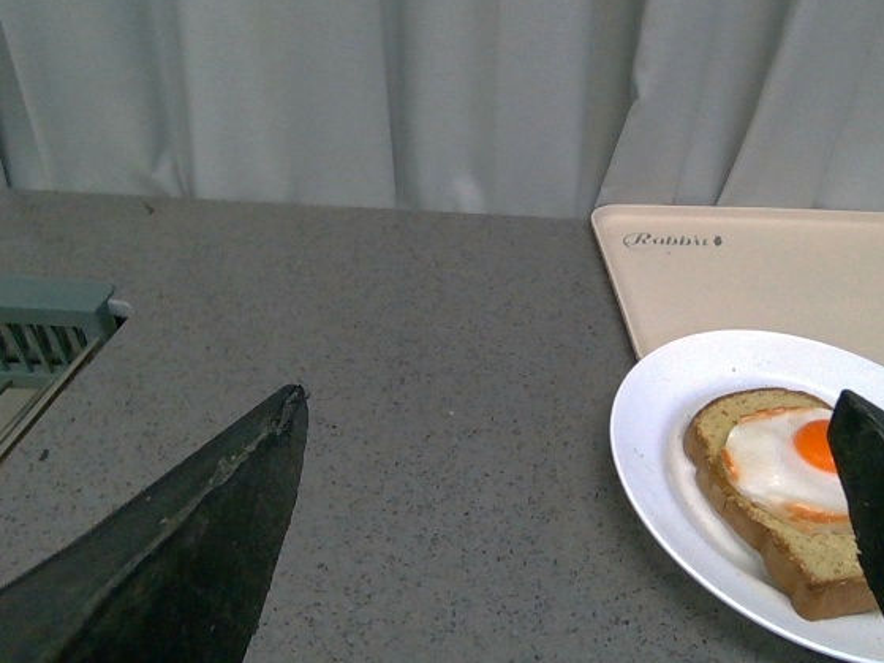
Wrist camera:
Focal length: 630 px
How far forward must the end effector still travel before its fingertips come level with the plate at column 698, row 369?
Roughly 262 mm.
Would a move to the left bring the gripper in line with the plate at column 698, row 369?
no
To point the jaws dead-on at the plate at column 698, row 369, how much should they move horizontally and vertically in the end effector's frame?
Right 119 mm / down 190 mm.
